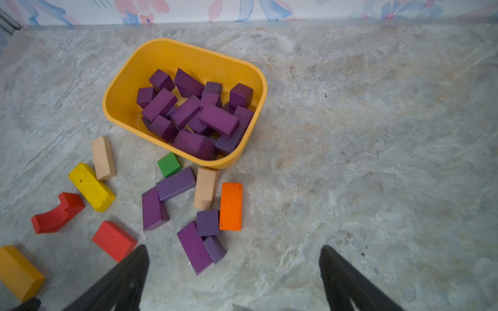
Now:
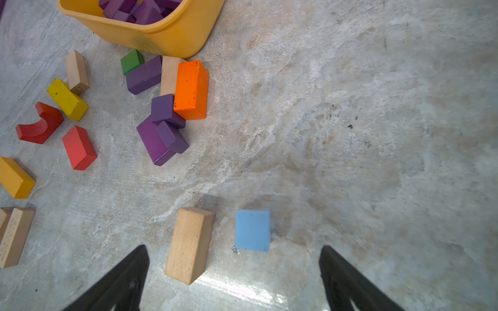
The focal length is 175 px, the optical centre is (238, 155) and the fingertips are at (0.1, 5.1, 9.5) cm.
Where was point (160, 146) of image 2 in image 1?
[205, 258]
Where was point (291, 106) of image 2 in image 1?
[316, 229]
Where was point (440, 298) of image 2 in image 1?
out of view
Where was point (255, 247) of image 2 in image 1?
out of view
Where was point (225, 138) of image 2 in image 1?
[261, 251]
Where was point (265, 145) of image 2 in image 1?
[297, 263]
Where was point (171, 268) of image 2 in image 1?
out of view
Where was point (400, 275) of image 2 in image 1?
out of view
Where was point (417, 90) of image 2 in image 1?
[406, 230]
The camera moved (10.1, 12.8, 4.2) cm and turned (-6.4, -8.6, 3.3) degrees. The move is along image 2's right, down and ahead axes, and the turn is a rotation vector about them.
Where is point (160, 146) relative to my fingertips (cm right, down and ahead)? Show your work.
Same point in image 1: (205, 258)
Lens distortion: small, but non-square pixels can throw off triangulation
Depth by eye ~ 23.5 cm
Right of the camera ~ -10.3 cm
Down from the camera ~ -1.1 cm
Offset = (right, down, depth) - fingertips = (-10.3, -1.1, 23.5) - (0.1, 5.1, 9.5) = (-10.4, -6.2, 14.0) cm
Would the fingertips close on that exact spot? no
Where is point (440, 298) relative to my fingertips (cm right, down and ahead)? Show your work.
Same point in image 1: out of view, so can't triangulate
Depth by eye ~ 15.4 cm
Right of the camera ~ 17.8 cm
Down from the camera ~ 11.7 cm
Offset = (right, down, depth) - fingertips = (17.8, 11.7, 15.4) - (0.1, 5.1, 9.5) = (17.7, 6.6, 5.9) cm
Would the fingertips close on that exact spot? no
